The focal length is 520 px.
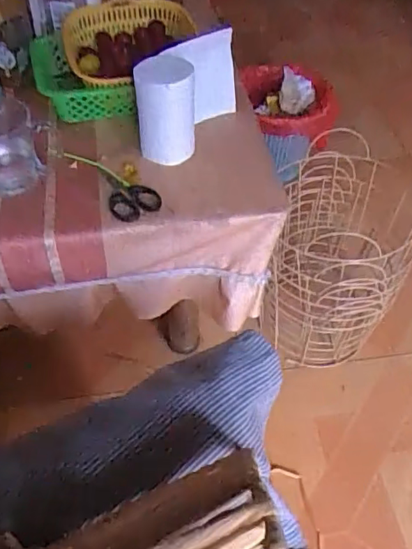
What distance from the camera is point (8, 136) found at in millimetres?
666

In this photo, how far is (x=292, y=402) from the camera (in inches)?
37.63

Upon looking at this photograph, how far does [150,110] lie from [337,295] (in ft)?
1.301

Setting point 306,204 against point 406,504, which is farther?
point 306,204

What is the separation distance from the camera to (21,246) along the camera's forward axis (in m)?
0.633

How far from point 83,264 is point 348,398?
57.4 cm

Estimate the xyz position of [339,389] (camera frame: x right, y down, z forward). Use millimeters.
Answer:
(251, 215, 991)

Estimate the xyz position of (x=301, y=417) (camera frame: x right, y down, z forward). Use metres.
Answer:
(0.170, 0.254, 0.938)

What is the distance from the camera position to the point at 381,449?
91.3 cm

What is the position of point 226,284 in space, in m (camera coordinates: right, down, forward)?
(0.029, 0.014, 0.723)

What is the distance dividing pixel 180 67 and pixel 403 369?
2.324 ft

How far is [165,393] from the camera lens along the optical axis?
0.460 m

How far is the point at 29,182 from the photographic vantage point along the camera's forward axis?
674 mm

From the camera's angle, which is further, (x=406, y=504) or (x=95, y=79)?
(x=406, y=504)

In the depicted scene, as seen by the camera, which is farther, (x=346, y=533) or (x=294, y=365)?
(x=294, y=365)

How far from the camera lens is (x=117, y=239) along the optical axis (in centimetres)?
65.2

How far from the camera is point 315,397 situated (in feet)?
3.182

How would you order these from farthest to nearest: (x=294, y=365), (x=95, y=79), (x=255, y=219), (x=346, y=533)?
(x=294, y=365) → (x=346, y=533) → (x=95, y=79) → (x=255, y=219)

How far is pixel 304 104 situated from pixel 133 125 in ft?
2.186

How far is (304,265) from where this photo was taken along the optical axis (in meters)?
0.785

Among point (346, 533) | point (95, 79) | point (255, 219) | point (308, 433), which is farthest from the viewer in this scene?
point (308, 433)

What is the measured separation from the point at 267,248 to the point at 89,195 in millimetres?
244

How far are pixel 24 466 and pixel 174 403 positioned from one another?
12.6cm
